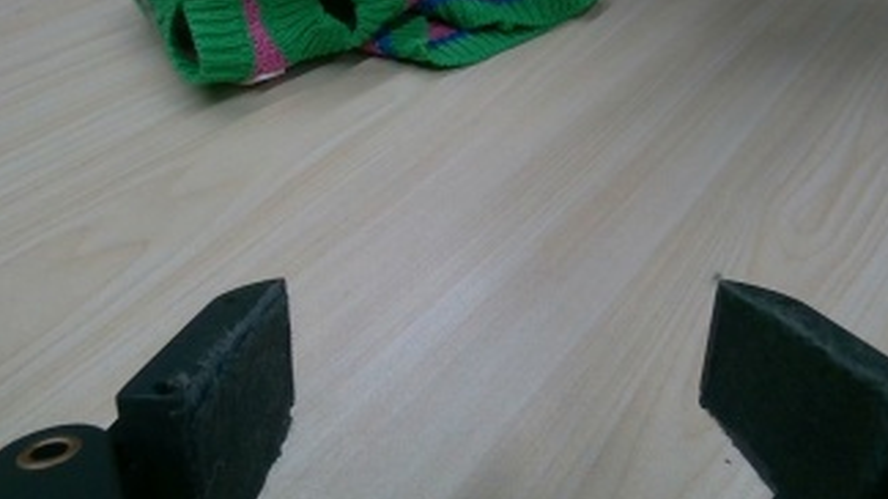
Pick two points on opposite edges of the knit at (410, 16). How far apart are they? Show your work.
Physical size ≈ 18.9 cm
Opposite edges: (149, 16), (571, 16)
Apparent size = 571 − 149 = 422 px
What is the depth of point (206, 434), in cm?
6.8
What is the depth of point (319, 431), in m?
0.16
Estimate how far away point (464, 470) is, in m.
0.15
